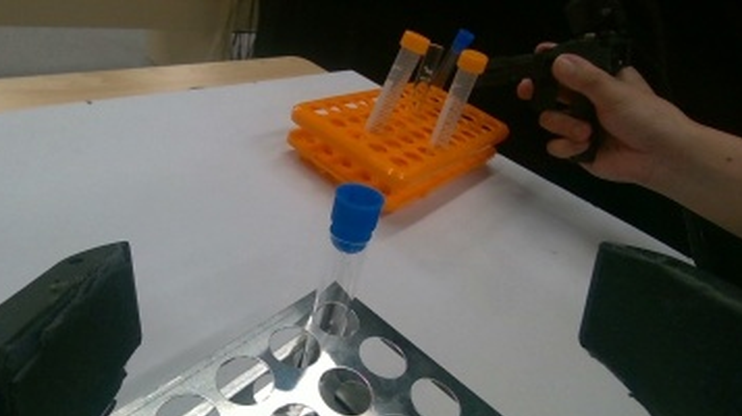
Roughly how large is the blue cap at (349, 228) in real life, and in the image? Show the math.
Real size ≈ 2.3 cm
Endpoints: (342, 251), (363, 186)
Size in the image = √((363 − 342)² + (251 − 186)²) = 68 px
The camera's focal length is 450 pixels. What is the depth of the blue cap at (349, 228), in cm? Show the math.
Distance from the camera = focal length × real size ÷ size in the image = 450 × 2.3 ÷ 68 = 15.2 cm
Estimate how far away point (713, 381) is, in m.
0.068
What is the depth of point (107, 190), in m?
0.315
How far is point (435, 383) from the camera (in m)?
0.170
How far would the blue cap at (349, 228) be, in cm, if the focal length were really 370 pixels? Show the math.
Distance from the camera = focal length × real size ÷ size in the image = 370 × 2.3 ÷ 68 = 12.5 cm
